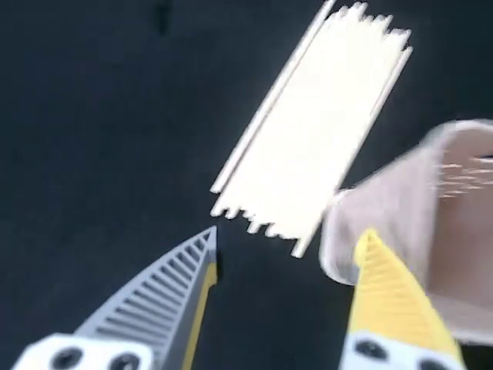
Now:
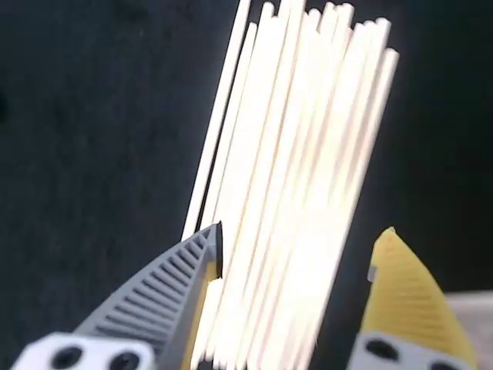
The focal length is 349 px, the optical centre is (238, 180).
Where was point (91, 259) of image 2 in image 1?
[184, 127]
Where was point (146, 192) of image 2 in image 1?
[232, 94]
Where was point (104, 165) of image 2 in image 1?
[212, 74]
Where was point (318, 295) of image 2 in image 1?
[325, 181]
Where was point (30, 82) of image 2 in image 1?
[185, 22]
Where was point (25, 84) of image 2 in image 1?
[182, 22]
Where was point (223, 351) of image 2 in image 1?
[254, 205]
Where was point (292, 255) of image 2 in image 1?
[313, 151]
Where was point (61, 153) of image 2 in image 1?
[189, 62]
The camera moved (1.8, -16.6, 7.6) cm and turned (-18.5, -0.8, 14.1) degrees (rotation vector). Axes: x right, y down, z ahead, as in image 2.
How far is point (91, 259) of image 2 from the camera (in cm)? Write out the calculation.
In image 1: (184, 127)
Lens distortion: small
Without the rotation = (184, 127) rotated by (18.5, 0.8, -14.1) degrees = (156, 19)
Disparity in y = 19 - 259 = -240 px
Pixels from centre = 19 - 180 = -161 px
Depth = (focal length * move down - pixels from centre * move ahead) / disparity = (349 * (-16.6) - (-161) * 7.6) / (-240) = (-5793.4 - (-1223.6)) / (-240) = -4569.8 / (-240) = 19.0 cm
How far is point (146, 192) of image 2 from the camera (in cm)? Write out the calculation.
In image 1: (232, 94)
Lens distortion: small
Without the rotation = (232, 94) rotated by (18.5, 0.8, -14.1) degrees = (197, -35)
Disparity in y = -35 - 192 = -227 px
Pixels from centre = -35 - 180 = -215 px
Depth = (focal length * move down - pixels from centre * move ahead) / disparity = (349 * (-16.6) - (-215) * 7.6) / (-227) = (-5793.4 - (-1634)) / (-227) = -4159.4 / (-227) = 18.3 cm
